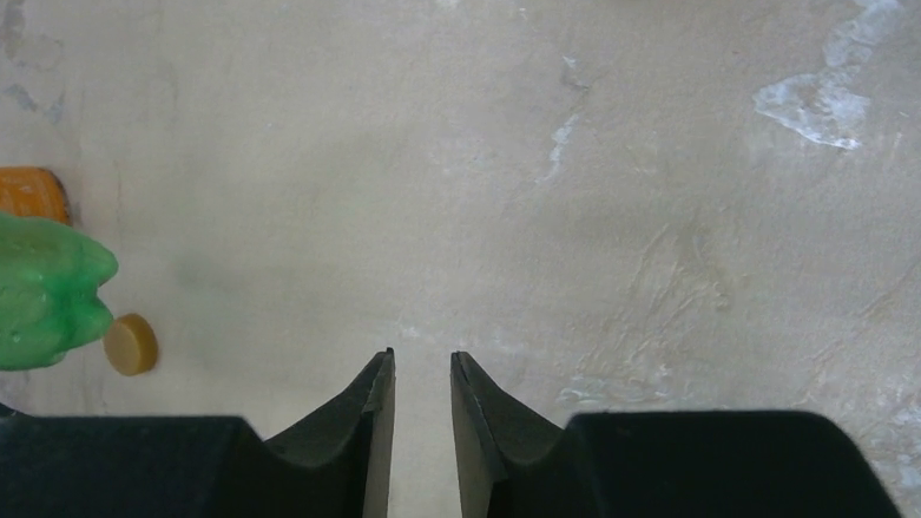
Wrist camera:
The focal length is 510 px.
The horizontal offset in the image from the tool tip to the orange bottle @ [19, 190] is 26.2 centimetres to the left.
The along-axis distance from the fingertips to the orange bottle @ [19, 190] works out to 18.5 centimetres.
